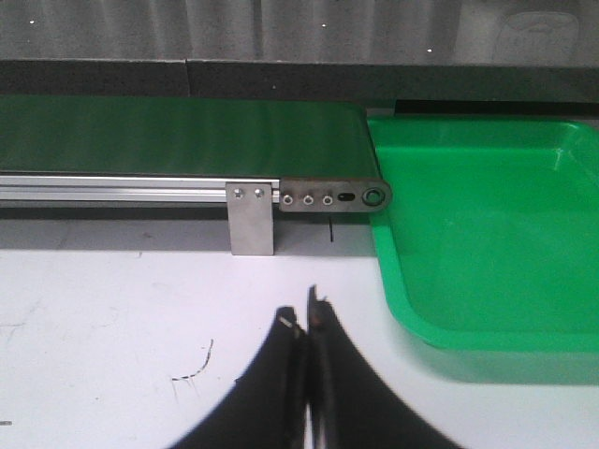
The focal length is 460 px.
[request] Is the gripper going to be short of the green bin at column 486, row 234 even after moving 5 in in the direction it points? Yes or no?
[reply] yes
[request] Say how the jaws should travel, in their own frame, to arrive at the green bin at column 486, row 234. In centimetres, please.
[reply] 15.5 cm right; 8.2 cm down; 26.3 cm forward
